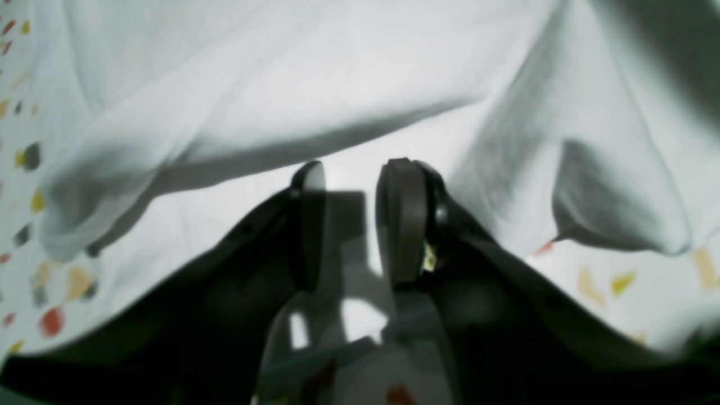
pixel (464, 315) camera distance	7.9 cm
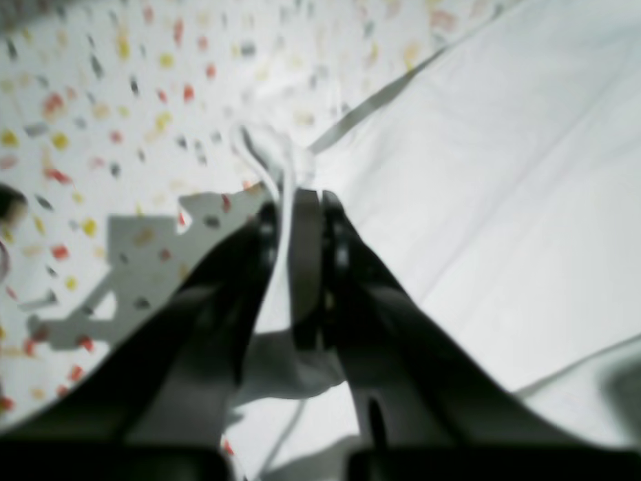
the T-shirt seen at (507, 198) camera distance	25.5 cm
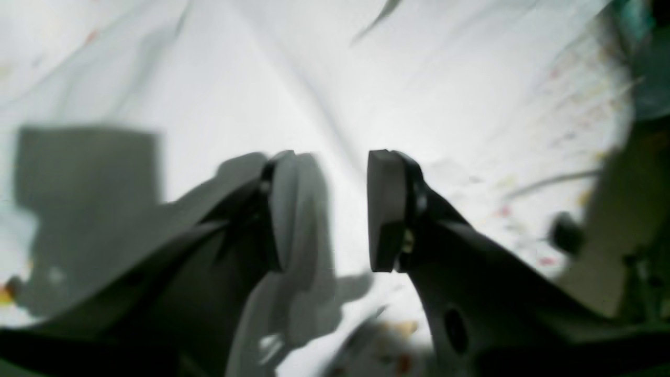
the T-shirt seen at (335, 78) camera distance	18.2 cm
